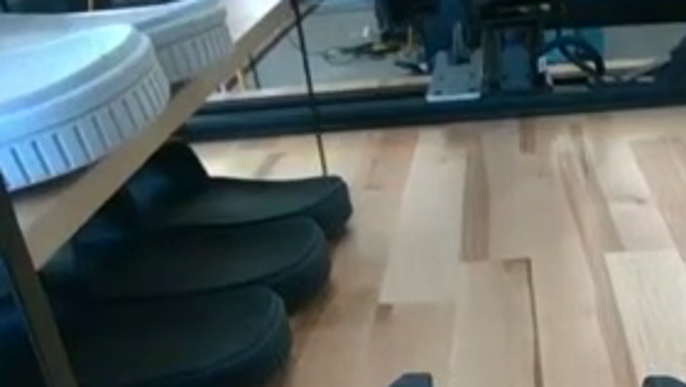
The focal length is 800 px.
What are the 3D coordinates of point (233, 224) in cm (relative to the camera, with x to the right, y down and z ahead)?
(-6.1, 1.9, 47.5)

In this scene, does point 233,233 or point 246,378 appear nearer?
point 246,378

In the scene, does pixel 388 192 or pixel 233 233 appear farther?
pixel 388 192

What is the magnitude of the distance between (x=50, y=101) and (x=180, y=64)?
0.093 meters

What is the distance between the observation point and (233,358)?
1.175 ft

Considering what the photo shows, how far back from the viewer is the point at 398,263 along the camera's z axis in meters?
0.474

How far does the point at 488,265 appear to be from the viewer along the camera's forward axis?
1.497ft

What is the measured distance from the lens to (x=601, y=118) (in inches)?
25.75

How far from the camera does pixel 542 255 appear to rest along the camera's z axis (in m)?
0.458

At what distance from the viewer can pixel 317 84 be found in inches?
30.06

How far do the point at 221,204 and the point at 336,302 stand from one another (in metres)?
0.102

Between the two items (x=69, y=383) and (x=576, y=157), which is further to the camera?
(x=576, y=157)

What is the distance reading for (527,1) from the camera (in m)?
0.694

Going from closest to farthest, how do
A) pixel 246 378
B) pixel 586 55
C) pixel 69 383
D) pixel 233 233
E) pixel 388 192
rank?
pixel 69 383 → pixel 246 378 → pixel 233 233 → pixel 388 192 → pixel 586 55

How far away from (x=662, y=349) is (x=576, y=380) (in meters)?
0.050

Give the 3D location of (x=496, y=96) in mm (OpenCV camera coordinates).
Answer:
(138, -86, 706)

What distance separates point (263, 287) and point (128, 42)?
17.2 centimetres

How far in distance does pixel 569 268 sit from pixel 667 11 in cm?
63.0

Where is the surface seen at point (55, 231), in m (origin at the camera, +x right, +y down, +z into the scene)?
(-0.076, 0.011, 0.228)

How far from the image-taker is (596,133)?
0.612 m

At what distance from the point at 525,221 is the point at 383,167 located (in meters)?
0.143

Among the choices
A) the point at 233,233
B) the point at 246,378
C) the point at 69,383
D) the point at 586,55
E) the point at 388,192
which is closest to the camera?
the point at 69,383

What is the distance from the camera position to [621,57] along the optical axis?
2.609 feet
